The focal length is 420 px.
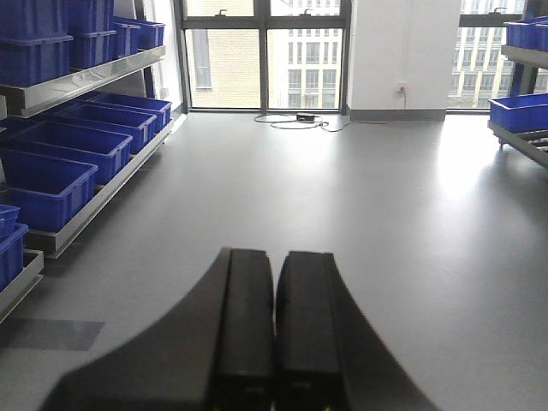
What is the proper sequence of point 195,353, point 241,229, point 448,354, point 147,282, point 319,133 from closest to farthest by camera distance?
point 195,353, point 448,354, point 147,282, point 241,229, point 319,133

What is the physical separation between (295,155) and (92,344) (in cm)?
199.5

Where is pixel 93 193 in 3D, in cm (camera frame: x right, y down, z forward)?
(-79.0, 3.4, 197.3)

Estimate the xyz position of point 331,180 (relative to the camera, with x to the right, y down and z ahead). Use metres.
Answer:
(0.418, -0.040, 2.608)

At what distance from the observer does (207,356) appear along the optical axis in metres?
0.08

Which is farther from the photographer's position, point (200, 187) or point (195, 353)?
point (200, 187)

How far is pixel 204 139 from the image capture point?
136.66 inches

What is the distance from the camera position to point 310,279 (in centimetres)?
10.8

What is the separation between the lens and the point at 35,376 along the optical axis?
1.25m

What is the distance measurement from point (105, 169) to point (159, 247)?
0.48 metres

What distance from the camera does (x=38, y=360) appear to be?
1315 millimetres

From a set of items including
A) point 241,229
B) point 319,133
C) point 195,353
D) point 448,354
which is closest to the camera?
point 195,353

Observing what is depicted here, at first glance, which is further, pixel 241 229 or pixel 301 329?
pixel 241 229

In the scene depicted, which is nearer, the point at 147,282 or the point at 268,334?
the point at 268,334

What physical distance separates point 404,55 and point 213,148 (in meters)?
1.91

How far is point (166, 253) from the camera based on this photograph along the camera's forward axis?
1.93m

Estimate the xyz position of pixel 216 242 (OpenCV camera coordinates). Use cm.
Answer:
(-22.8, 26.7, 201.5)

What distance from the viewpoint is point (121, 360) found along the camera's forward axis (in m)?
0.07

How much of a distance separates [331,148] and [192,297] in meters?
3.16

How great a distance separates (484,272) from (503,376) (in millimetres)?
582

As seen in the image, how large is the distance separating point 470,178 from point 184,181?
6.040ft

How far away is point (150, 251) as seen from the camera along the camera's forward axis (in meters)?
1.94

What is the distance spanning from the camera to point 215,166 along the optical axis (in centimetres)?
294.4
